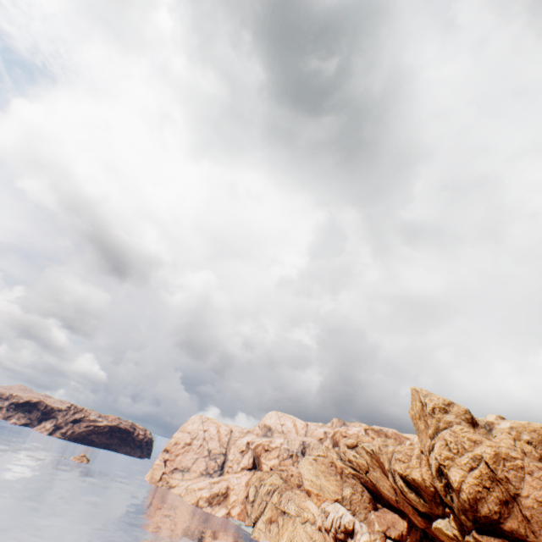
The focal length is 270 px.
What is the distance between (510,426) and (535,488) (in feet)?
53.4

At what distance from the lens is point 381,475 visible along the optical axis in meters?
78.7

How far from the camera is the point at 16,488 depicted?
62562 mm

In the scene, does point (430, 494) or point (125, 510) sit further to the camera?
point (125, 510)

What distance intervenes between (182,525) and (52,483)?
36.3 meters

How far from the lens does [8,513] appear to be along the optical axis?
50.4 meters

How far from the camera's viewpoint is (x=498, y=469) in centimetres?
4559

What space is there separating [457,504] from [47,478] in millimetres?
99656

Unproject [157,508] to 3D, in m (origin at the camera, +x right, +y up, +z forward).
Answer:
(-32.78, -68.86, 78.56)

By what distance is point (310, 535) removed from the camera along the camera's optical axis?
78.0m

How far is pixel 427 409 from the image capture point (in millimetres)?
62938

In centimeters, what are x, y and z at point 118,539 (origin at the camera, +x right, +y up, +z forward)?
(-3006, -5318, 5359)

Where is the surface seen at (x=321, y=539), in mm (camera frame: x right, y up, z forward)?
(14457, -77143, 77750)

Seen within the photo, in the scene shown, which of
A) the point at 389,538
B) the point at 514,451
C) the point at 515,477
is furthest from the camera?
the point at 389,538

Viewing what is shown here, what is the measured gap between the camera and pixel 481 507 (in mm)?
44719

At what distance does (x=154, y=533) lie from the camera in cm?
6119

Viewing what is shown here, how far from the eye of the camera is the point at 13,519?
4906cm

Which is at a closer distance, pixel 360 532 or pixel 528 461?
pixel 528 461

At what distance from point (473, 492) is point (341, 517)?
48.6 meters

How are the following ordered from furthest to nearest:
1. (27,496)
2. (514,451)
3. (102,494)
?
(102,494), (27,496), (514,451)

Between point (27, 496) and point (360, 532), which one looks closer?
point (27, 496)

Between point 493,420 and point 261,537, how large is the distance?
2795 inches

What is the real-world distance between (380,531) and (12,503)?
84.3 metres
